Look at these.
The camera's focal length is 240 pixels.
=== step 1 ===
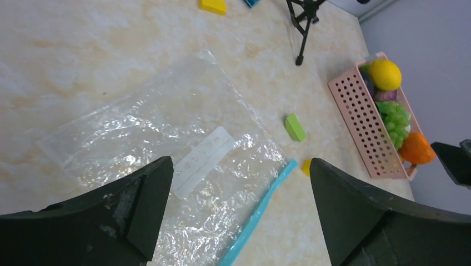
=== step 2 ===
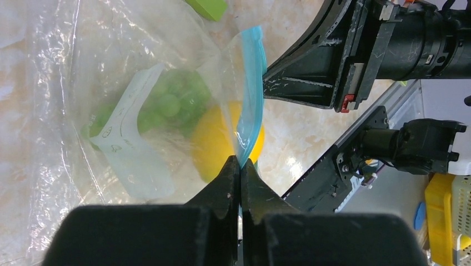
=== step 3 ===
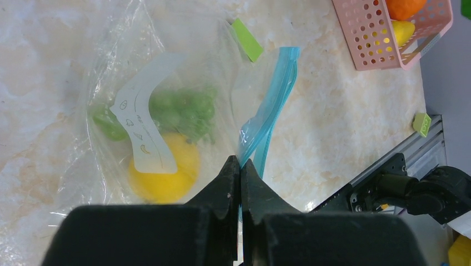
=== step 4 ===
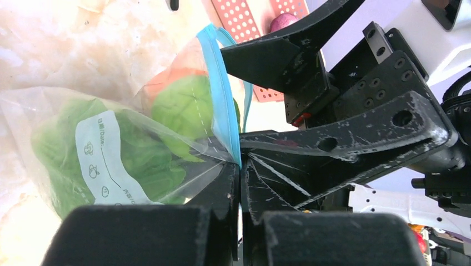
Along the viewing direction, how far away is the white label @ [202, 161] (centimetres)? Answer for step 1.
34.2 cm
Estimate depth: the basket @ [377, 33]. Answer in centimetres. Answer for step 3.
37.6 cm
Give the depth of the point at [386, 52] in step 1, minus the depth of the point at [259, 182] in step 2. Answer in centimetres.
71.0 cm
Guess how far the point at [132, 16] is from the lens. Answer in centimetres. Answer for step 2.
22.7 cm
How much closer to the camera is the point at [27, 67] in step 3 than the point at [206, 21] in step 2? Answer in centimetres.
5.5 cm
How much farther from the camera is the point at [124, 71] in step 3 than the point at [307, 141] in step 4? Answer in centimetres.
13.6 cm
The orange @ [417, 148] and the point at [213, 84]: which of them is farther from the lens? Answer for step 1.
The orange @ [417, 148]
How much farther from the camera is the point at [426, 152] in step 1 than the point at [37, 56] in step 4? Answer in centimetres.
26.2 cm
